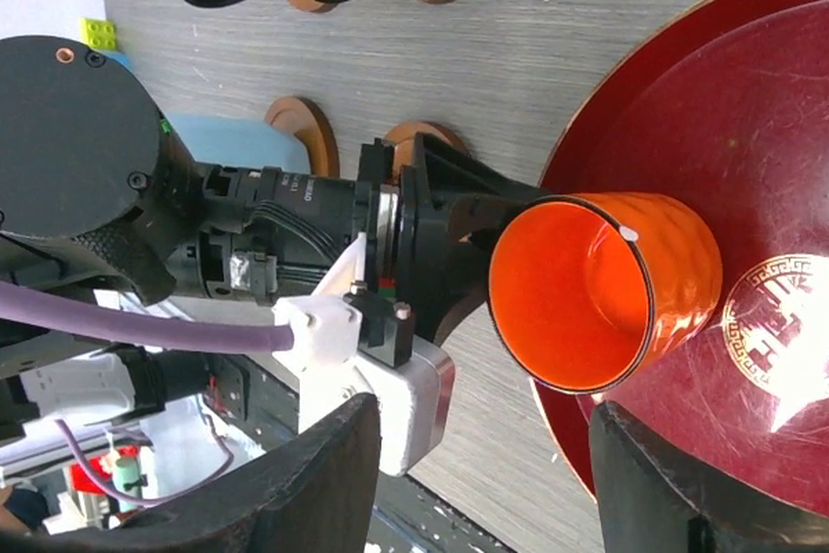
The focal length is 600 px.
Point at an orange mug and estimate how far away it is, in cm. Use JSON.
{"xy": [607, 261], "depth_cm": 32.7}
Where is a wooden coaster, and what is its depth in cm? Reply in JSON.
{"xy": [297, 116], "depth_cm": 49.6}
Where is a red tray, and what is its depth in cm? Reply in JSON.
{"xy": [745, 118], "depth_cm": 27.5}
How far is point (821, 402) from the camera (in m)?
0.282
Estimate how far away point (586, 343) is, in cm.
31.1
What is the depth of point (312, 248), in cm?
23.6
